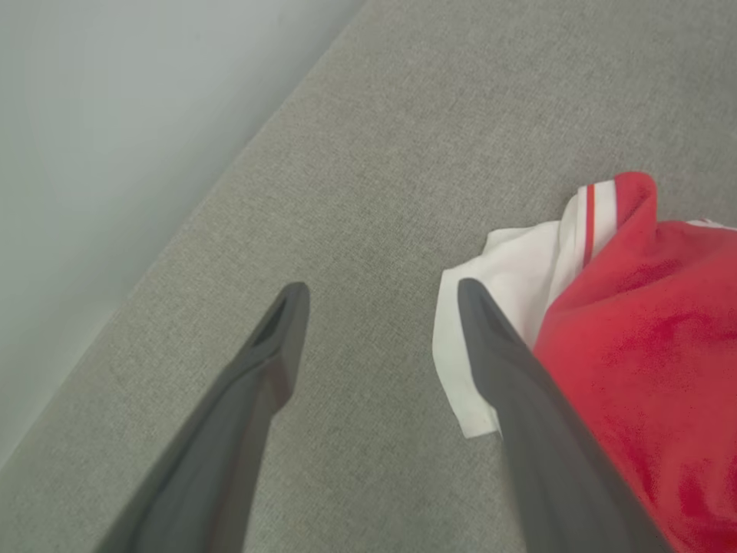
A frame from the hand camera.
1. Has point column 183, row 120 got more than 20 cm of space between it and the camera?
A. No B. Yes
B. Yes
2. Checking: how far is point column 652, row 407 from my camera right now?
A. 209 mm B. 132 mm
B. 132 mm
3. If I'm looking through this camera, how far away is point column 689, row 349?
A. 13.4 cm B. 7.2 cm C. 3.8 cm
A. 13.4 cm
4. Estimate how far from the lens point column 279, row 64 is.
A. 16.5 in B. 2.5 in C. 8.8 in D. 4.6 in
A. 16.5 in
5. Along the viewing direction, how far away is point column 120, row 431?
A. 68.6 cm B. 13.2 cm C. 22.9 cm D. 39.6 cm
C. 22.9 cm
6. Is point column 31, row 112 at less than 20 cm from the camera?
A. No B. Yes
A. No
